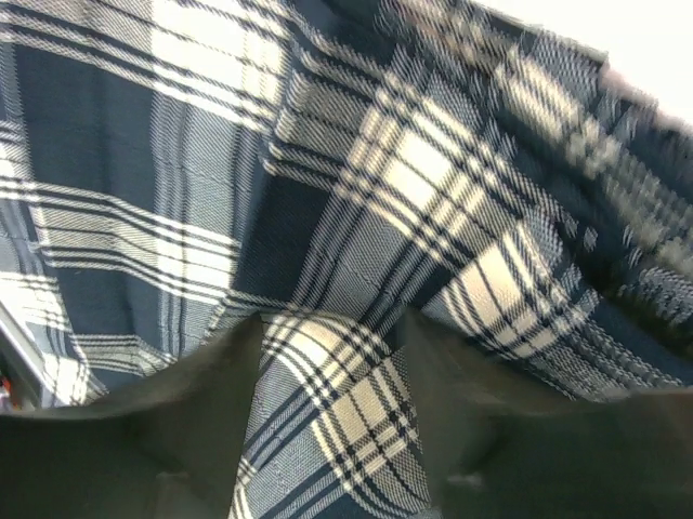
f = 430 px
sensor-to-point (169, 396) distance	7.6 centimetres
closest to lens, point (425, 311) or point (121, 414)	Point (121, 414)
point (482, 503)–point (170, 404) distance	5.6 centimetres
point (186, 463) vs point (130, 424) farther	Point (186, 463)
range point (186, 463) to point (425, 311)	7.2 centimetres
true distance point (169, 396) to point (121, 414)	1.5 centimetres
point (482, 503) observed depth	7.1 centimetres
